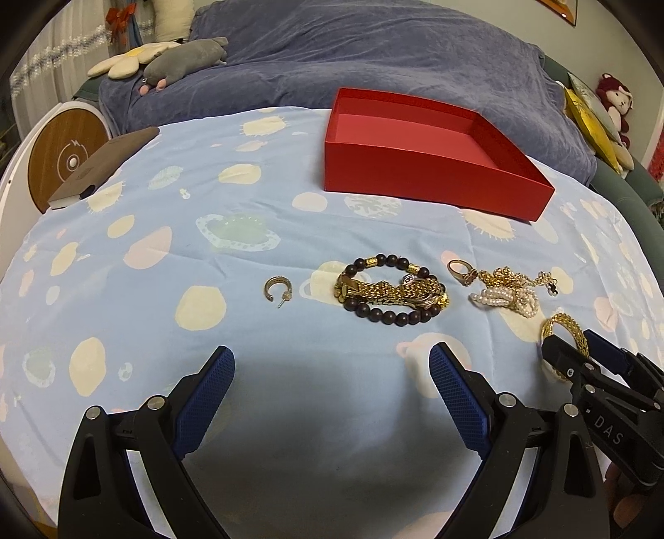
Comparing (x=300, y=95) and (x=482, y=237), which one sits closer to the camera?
(x=482, y=237)

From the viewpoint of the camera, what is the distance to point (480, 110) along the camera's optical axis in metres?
0.64

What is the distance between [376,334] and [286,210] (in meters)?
0.12

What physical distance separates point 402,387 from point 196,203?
220 millimetres

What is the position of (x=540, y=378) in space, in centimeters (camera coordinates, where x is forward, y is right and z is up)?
(12.4, 14.1, -6.9)

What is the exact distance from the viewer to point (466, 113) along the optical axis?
12.78 inches

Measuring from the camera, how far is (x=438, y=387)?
0.338 ft

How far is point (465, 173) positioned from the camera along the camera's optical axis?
0.627 feet

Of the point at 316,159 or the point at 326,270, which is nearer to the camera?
the point at 326,270

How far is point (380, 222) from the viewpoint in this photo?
0.20 m

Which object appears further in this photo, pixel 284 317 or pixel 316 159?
pixel 316 159

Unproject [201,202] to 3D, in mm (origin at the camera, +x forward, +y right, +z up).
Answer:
(206, -121, 70)

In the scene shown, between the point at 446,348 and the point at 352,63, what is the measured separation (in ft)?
3.55

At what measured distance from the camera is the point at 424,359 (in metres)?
0.14

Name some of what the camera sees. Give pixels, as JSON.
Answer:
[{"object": "dark bead bracelet", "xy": [390, 290]}]

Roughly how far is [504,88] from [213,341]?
1.41 meters

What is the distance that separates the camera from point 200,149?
0.903 feet

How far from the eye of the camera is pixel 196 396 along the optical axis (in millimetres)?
74
